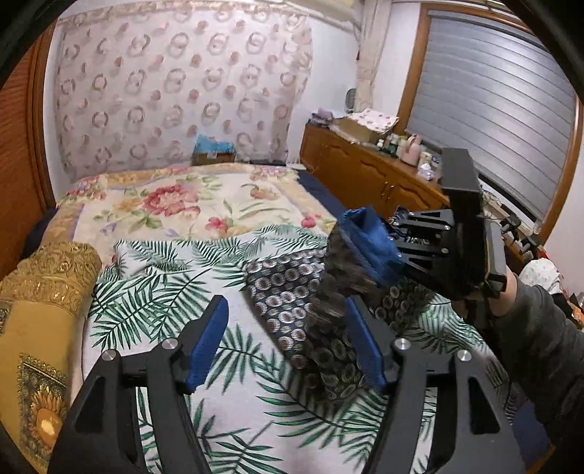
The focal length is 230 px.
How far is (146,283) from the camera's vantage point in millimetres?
240

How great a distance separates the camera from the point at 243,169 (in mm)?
1244

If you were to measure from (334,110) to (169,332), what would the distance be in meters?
2.336

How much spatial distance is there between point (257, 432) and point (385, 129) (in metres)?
1.903

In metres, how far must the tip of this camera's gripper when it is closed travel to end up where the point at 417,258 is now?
0.111

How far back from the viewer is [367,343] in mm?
82

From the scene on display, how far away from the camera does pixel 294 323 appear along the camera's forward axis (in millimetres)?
227

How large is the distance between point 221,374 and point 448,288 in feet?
0.686

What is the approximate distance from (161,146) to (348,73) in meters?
1.872

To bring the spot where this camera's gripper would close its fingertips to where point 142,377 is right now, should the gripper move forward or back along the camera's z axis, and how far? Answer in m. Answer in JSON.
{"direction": "back", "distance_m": 0.072}

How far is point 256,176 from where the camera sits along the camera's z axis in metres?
1.186

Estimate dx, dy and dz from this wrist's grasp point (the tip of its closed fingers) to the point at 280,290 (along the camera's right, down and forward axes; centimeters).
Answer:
(-0.6, 1.7, 12.3)

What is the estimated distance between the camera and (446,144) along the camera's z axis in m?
1.247

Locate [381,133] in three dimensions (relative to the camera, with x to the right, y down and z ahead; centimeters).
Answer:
(75.0, -87.1, 148.5)

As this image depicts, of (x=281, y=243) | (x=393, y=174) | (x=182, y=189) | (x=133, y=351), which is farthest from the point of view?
(x=393, y=174)

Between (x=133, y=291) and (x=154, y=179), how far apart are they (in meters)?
0.956

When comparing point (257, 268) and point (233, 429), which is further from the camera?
point (257, 268)

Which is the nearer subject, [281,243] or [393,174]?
[281,243]

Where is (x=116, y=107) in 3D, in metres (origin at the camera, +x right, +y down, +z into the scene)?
(-1.287, -1.051, 1.098)

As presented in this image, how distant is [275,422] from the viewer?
155 millimetres

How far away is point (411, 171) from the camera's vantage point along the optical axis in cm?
126.5

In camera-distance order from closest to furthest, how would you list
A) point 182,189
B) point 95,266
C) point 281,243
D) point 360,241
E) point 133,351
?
point 360,241 < point 133,351 < point 95,266 < point 281,243 < point 182,189

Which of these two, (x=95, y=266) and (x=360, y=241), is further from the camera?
(x=95, y=266)

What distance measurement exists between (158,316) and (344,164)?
1700 millimetres

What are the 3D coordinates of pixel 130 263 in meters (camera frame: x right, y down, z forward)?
(-0.369, 0.044, 0.444)

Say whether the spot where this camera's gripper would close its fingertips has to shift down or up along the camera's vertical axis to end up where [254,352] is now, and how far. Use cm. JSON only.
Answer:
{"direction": "down", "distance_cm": 7.5}

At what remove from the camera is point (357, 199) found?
1.598 metres
